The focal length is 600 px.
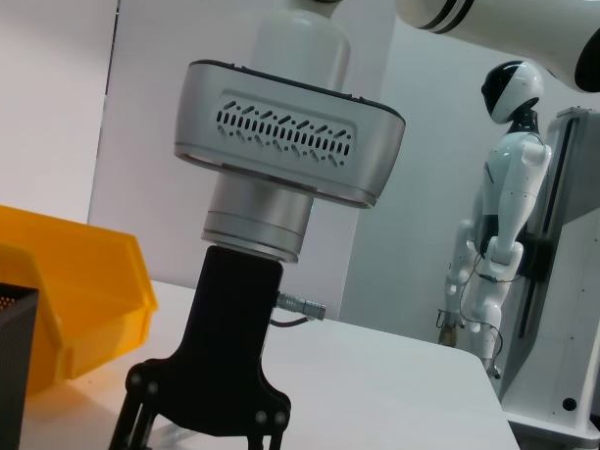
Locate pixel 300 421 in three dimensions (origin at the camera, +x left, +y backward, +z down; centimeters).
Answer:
(0.0, -50.8, 16.6)

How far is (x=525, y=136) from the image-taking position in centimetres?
190.6

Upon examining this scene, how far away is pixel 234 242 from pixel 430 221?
8.150ft

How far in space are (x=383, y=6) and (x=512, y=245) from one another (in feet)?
3.82

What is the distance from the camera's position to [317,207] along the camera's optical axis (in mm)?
873

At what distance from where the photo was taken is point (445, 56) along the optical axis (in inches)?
104.90

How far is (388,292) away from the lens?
2778mm

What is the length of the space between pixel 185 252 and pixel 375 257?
6.366 ft

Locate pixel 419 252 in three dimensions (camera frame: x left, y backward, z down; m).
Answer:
(-0.547, -2.750, 0.126)

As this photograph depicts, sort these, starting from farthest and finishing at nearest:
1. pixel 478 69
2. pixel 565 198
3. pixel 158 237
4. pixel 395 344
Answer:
pixel 478 69, pixel 565 198, pixel 158 237, pixel 395 344

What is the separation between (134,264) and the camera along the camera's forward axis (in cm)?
54.5

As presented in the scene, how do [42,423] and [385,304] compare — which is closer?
[42,423]

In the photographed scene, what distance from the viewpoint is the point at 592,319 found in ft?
6.33

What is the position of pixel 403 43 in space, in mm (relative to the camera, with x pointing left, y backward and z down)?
(-459, -2675, -808)

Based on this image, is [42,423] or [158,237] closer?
[42,423]

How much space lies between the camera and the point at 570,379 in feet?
6.40

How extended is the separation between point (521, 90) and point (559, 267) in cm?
59.4

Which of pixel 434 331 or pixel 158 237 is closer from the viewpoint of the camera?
pixel 158 237

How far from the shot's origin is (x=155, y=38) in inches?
34.40

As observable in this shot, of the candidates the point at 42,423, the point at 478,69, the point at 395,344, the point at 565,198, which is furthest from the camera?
the point at 478,69

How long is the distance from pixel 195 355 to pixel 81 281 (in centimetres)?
26.9

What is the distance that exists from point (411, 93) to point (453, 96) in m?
0.18

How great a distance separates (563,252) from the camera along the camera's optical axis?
193.9cm
